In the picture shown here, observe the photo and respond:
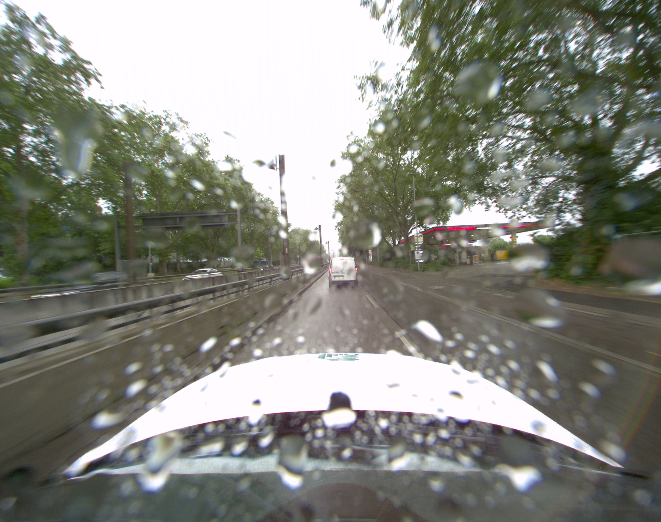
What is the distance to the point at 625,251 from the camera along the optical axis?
9646mm

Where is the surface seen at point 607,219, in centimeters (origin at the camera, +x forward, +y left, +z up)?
(974, -1075, 155)

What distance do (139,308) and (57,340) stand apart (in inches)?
143

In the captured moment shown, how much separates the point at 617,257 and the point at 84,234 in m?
53.2

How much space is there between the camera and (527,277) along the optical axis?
1441 centimetres

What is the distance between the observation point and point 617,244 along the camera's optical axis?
10.0 m

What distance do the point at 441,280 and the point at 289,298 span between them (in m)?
10.5

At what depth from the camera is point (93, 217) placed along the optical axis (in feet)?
124

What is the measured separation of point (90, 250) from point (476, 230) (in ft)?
184

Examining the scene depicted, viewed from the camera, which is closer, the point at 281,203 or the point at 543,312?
the point at 543,312

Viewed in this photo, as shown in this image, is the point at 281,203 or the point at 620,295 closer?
the point at 620,295

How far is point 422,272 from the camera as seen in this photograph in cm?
2354

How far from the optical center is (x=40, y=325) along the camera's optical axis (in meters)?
8.32

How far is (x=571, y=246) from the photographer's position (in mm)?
14130

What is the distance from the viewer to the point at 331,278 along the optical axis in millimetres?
13579

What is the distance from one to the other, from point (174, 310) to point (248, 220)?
146 ft

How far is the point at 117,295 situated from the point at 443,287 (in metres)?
15.6

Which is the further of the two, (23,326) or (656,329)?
(23,326)

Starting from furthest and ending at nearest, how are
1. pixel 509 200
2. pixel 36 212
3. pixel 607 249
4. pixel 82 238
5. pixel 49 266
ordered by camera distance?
1. pixel 82 238
2. pixel 49 266
3. pixel 509 200
4. pixel 36 212
5. pixel 607 249

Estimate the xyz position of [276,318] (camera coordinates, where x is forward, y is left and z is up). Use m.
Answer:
(6.80, 1.61, -1.61)

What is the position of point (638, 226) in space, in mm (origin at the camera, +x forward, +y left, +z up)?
(9072, -11122, 1183)

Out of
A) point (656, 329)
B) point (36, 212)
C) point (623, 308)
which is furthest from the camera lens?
point (36, 212)

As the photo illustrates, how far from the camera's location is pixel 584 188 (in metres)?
16.6
